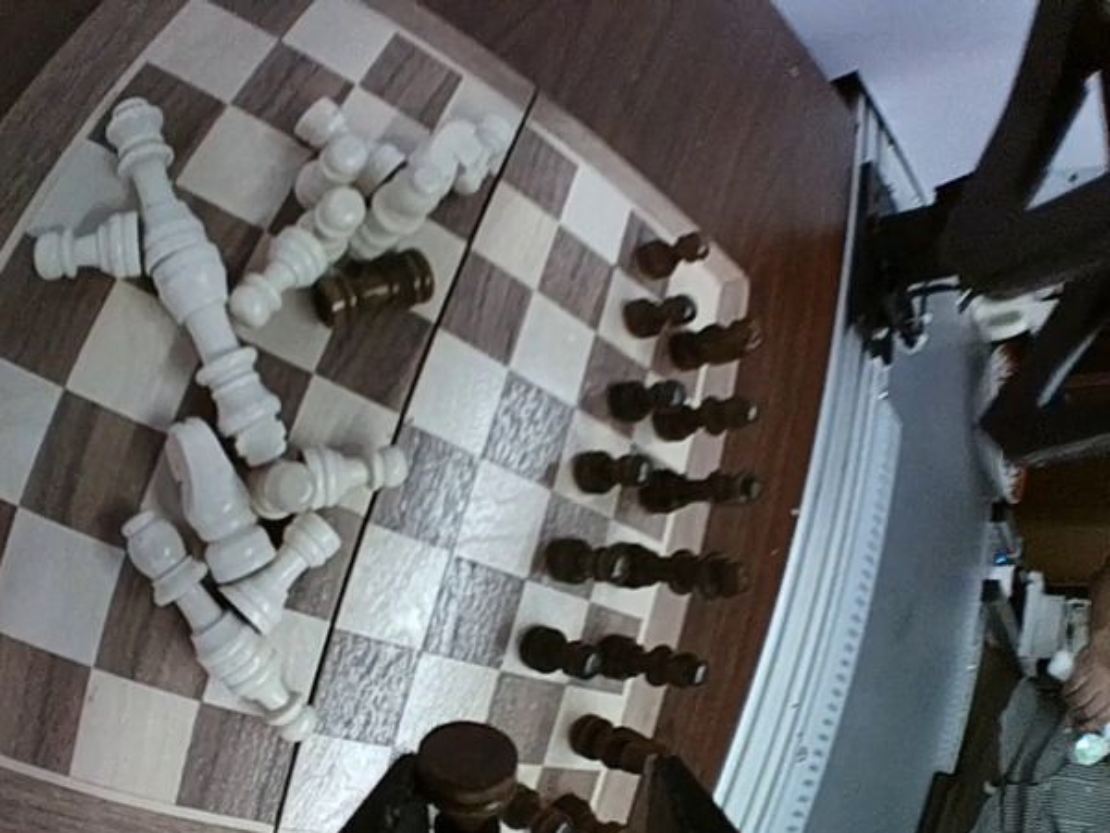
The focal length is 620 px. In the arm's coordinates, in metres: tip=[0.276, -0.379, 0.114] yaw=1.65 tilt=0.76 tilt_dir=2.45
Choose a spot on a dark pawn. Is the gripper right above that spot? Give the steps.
Dark pawn: at (648, 315)
Where the gripper would land: (371, 673)
Gap right in the picture: about 0.101 m
Gap up in the picture: about 0.119 m
Picture right, in the arm's axes = (cos(yaw), sin(yaw)) = (cos(1.65), sin(1.65)) = (-0.079, 0.997)
Picture up, in the arm's axes = (-sin(yaw), cos(yaw)) = (-0.997, -0.079)
Move = gap right * picture right + gap up * picture up = 0.101 * (-0.079, 0.997) + 0.119 * (-0.997, -0.079) = (-0.127, 0.091) m
Target = tip + move = (0.276, -0.379) + (-0.127, 0.091) = (0.149, -0.288) m
Distance to move = sqrt((-0.127)^2 + 0.091^2) = 0.156 m
Lined up (within 0.02 m)? 0.156 >= 0.02, so no
